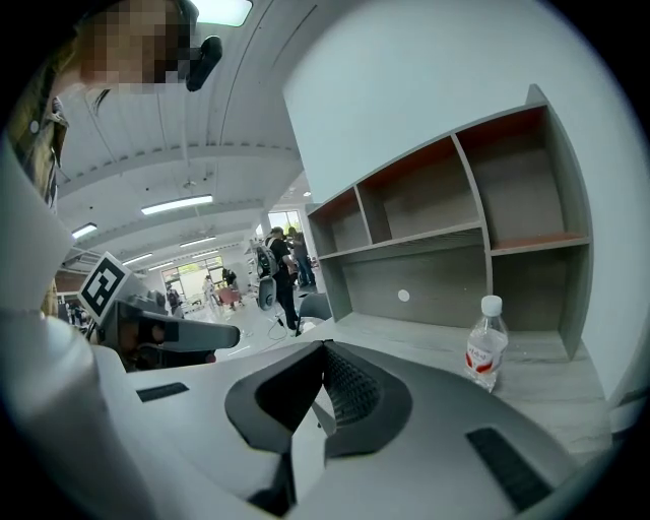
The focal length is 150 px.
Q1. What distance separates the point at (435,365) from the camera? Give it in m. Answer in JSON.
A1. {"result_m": 0.315}

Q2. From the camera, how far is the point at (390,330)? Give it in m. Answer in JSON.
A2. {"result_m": 0.553}

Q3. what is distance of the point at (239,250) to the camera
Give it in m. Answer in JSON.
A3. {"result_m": 4.278}

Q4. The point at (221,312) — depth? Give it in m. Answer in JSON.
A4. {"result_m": 3.792}

